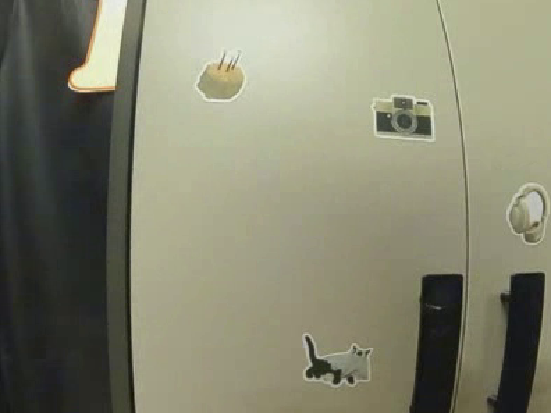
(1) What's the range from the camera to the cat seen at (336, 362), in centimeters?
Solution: approximately 30 cm
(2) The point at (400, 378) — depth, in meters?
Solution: approximately 0.31 m
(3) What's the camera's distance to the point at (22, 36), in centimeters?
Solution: approximately 76 cm
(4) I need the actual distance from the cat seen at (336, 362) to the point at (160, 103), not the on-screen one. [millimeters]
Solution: approximately 252 mm
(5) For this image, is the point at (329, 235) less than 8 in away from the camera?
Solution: no
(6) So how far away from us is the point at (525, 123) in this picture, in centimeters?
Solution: approximately 33 cm
